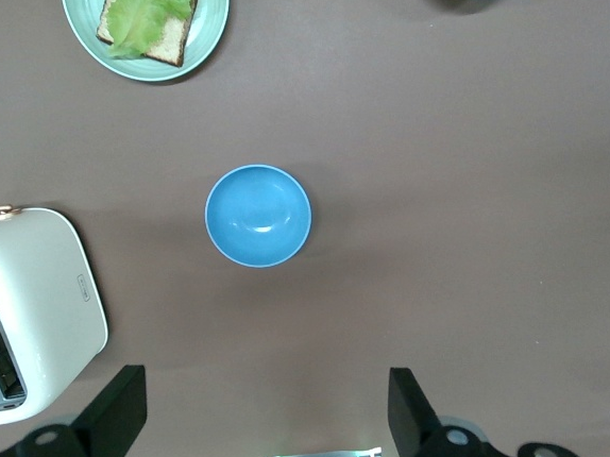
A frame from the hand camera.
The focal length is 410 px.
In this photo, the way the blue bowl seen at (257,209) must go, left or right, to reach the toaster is left.
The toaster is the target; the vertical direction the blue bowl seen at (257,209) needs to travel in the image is down.
